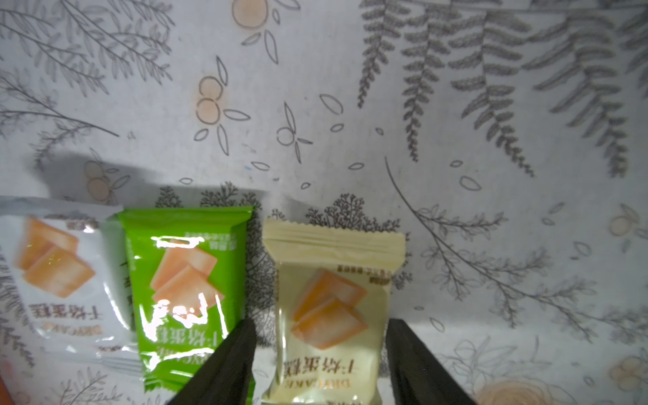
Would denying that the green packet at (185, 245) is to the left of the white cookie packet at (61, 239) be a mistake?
no
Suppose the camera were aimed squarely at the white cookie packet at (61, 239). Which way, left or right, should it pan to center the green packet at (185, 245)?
right
